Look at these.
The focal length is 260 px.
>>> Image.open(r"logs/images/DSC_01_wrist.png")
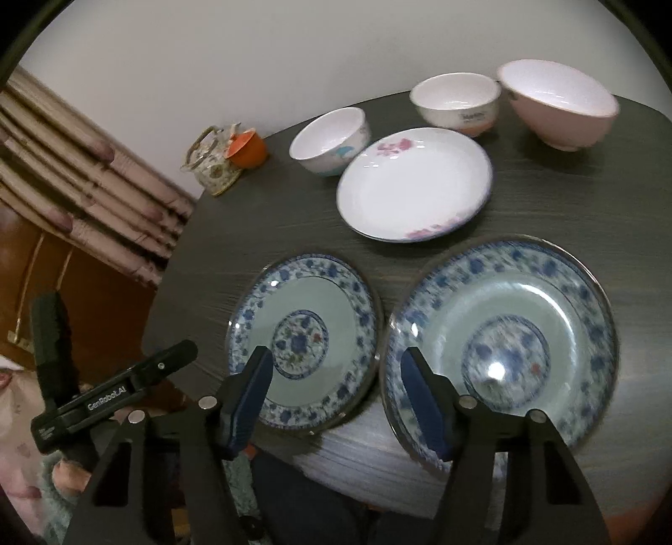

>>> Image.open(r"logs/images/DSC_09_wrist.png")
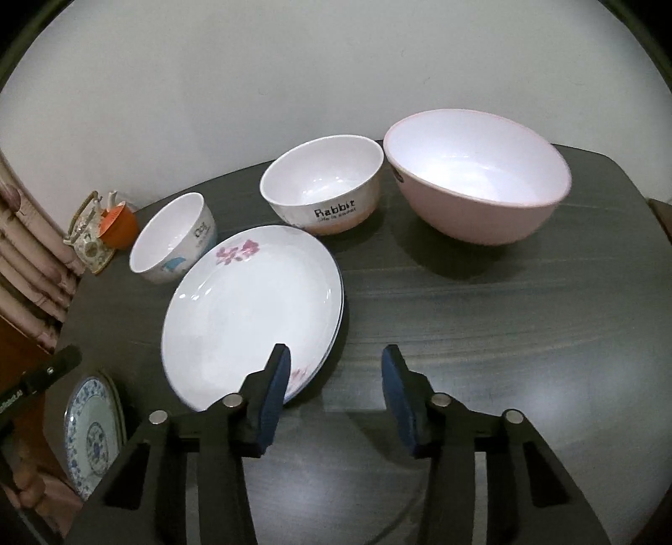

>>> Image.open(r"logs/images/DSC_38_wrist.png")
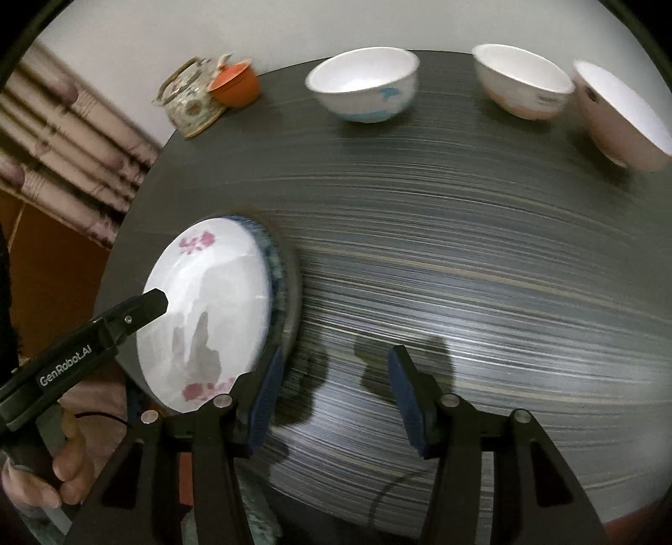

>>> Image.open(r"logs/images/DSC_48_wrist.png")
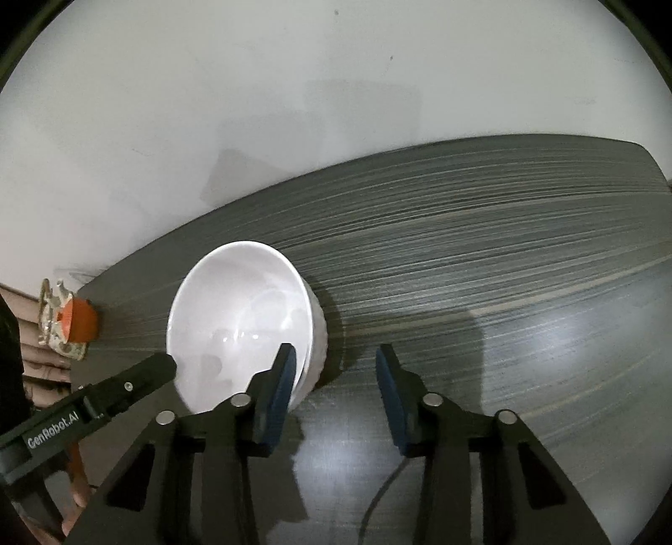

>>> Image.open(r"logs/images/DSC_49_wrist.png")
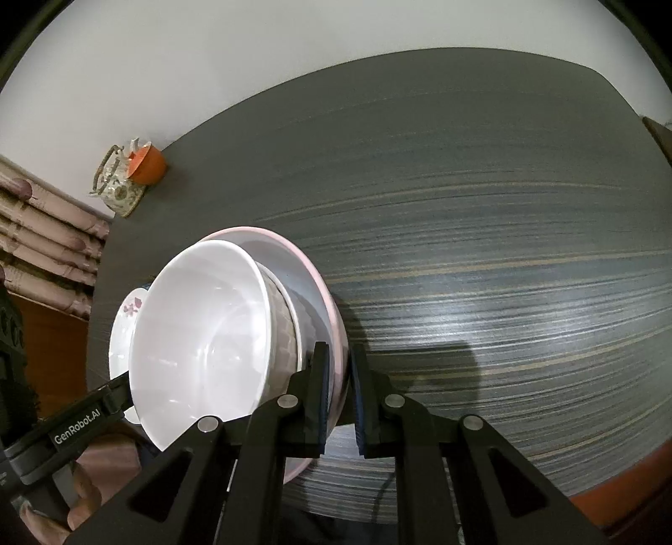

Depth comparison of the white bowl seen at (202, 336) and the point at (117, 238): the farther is the point at (117, 238).
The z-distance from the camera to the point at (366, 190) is 22.2 cm.
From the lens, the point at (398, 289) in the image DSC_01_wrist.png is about 22.8 cm away.
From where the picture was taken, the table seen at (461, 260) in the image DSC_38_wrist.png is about 17.0 cm away.
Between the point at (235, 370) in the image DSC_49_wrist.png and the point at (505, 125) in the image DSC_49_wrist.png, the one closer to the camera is the point at (235, 370) in the image DSC_49_wrist.png.
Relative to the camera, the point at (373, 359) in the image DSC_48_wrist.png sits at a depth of 15.9 cm.
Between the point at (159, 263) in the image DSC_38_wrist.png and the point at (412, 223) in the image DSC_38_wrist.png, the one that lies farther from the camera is the point at (159, 263) in the image DSC_38_wrist.png.
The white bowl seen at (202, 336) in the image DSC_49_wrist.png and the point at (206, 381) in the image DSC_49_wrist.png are 3.4 cm apart.
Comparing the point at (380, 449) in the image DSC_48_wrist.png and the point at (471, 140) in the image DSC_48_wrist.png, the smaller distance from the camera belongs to the point at (380, 449) in the image DSC_48_wrist.png.
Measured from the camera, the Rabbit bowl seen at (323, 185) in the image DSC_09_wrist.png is 25.8 cm away.
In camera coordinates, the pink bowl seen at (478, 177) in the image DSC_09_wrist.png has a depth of 19.6 cm.
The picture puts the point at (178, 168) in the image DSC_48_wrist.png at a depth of 18.8 cm.
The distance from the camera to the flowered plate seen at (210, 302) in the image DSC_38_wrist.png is 21.8 cm.
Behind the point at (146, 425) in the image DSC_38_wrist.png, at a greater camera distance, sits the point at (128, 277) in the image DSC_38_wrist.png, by 24.7 cm.
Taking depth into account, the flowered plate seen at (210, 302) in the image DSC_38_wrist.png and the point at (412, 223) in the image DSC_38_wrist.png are 18.6 cm apart.
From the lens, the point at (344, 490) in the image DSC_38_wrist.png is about 14.7 cm away.
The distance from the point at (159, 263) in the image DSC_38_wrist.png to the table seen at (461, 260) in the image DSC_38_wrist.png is 29.0 cm.
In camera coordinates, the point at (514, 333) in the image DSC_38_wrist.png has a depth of 14.4 cm.
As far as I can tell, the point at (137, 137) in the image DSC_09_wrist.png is 30.3 cm from the camera.
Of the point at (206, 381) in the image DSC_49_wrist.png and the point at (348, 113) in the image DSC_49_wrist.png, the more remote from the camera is the point at (348, 113) in the image DSC_49_wrist.png.
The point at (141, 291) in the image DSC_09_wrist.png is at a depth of 28.6 cm.
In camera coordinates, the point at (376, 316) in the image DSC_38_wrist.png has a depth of 17.9 cm.
